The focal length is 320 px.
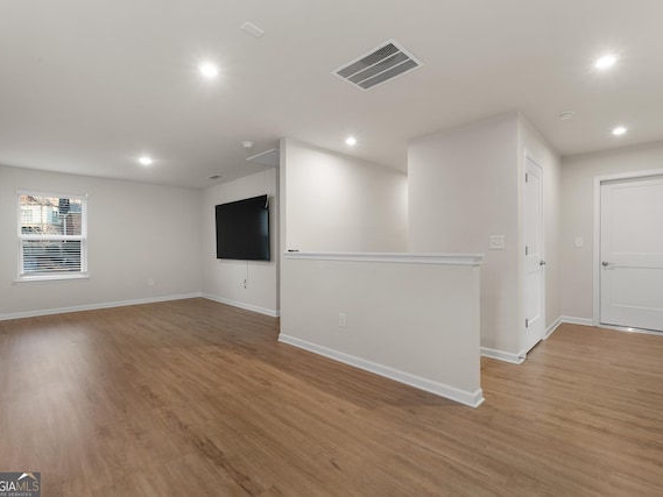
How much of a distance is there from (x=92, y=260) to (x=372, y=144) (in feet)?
18.4

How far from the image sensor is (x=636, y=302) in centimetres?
416

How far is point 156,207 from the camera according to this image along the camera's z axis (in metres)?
6.95

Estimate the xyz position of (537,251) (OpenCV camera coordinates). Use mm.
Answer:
(2409, 41, 3684)

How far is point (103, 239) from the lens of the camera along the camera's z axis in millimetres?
6254

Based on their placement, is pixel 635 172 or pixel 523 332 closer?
pixel 523 332

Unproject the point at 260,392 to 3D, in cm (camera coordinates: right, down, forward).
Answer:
(-57, 117, 261)

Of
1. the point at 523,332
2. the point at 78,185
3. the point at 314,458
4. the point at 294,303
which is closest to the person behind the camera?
the point at 314,458

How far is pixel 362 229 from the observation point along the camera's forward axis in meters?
5.04

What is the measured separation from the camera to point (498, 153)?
3203mm

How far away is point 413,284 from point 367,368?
97 centimetres

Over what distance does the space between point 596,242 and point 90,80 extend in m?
6.04

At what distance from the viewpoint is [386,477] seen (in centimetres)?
163

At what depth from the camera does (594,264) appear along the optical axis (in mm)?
4418

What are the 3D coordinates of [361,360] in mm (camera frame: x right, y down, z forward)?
(298, 1087, 3111)

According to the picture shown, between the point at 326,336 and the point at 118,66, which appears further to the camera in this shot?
the point at 326,336

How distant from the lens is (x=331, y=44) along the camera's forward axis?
2124 mm

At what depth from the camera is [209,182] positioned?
22.2 ft

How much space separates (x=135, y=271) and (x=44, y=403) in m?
4.62

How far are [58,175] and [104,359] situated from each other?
4.18m

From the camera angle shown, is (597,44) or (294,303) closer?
(597,44)

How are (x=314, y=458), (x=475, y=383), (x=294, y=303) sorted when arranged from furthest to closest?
(x=294, y=303) > (x=475, y=383) > (x=314, y=458)

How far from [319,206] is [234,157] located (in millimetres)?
1656
